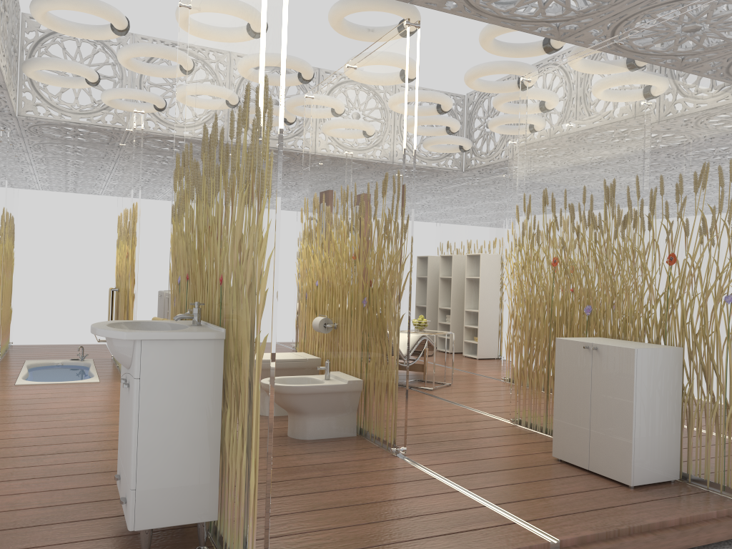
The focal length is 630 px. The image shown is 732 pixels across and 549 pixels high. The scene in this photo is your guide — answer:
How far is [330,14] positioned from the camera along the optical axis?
478 centimetres

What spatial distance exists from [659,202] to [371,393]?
2.06 meters

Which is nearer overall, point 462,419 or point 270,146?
point 270,146

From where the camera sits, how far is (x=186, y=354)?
2294 millimetres

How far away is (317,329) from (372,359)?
0.70 meters

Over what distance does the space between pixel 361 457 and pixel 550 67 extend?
9.71 feet

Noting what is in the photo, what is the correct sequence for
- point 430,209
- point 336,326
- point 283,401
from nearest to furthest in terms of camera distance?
1. point 283,401
2. point 336,326
3. point 430,209

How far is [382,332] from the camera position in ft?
12.9

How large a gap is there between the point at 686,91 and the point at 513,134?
4815 mm

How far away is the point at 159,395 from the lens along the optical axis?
2.25 meters

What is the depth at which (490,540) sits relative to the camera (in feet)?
8.38

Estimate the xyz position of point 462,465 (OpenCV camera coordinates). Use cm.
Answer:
(55, 109, 360)

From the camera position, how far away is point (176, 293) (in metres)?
3.40

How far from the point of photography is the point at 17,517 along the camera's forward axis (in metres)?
2.63

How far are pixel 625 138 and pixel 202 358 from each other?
2.88m

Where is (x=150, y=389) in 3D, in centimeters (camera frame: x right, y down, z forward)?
(-76, 41, 224)

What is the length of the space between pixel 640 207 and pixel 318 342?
8.16 feet

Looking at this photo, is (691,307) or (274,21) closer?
(274,21)

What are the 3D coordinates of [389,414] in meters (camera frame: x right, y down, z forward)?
(0.14, 0.84, 3.81)

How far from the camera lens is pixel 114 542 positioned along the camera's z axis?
2414mm

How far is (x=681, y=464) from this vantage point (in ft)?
11.2

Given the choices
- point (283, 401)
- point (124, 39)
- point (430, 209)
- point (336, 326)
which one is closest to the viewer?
point (283, 401)
